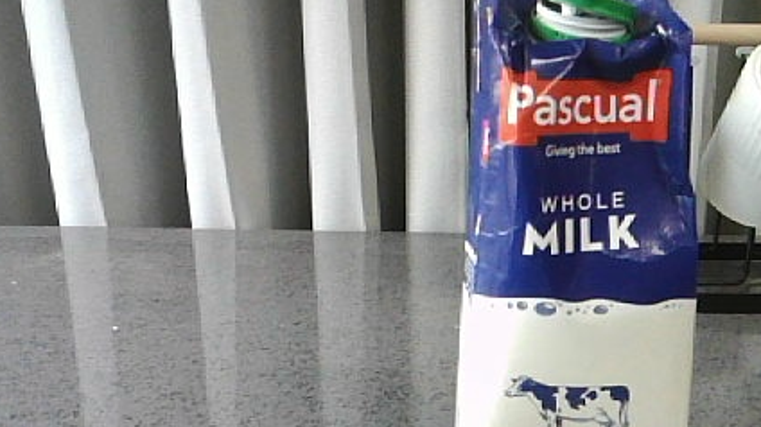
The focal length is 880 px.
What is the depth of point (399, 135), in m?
0.766
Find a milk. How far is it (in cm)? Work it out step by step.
Pixel: (580, 282)
Edges: (466, 272), (695, 281)
Apparent size = √((695 - 466)² + (281 - 272)²) = 229 px
True size ≈ 6.9 cm
Distance = focal length × true size / apparent size = 880 × 6.9 / 229 = 26.5 cm
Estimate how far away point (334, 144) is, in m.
0.743
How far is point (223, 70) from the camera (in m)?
0.722
